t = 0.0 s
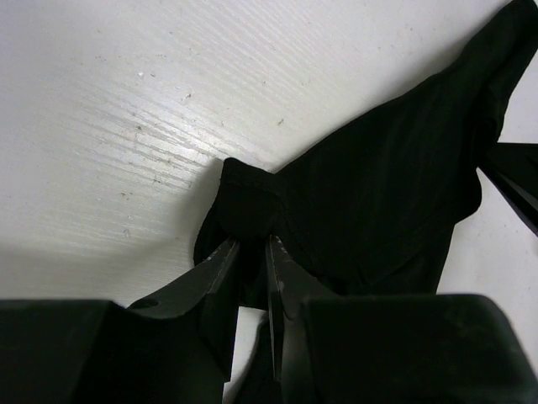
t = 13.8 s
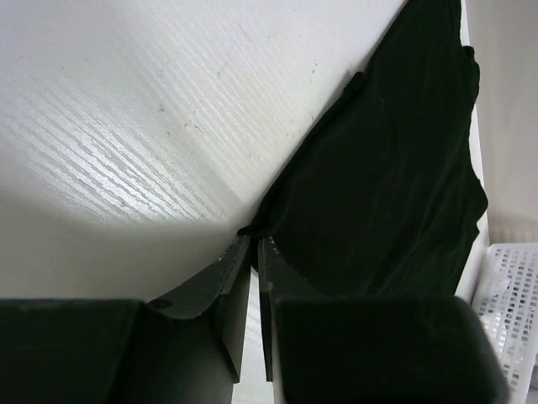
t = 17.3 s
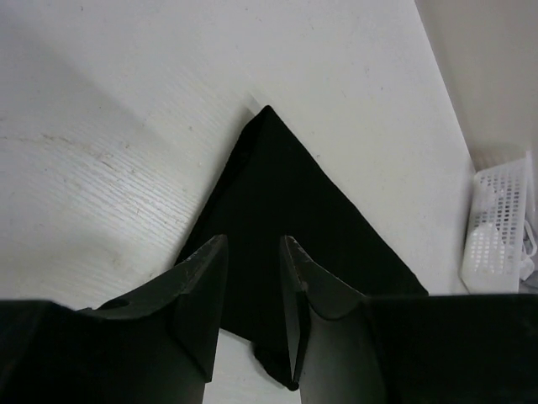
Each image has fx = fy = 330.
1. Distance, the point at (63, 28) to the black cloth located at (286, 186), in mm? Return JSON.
{"value_mm": 185}
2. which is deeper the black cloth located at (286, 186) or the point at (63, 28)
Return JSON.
{"value": "black cloth located at (286, 186)"}
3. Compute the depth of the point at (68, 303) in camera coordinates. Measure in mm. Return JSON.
{"value_mm": 169}
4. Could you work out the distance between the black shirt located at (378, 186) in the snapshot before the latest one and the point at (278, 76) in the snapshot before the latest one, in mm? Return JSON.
{"value_mm": 126}
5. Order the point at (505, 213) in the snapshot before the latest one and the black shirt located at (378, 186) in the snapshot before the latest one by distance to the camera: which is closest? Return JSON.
{"value": "black shirt located at (378, 186) in the snapshot before the latest one"}
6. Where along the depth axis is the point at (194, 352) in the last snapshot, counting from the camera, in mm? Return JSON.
{"value_mm": 87}
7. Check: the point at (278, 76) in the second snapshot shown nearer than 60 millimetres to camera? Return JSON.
{"value": false}
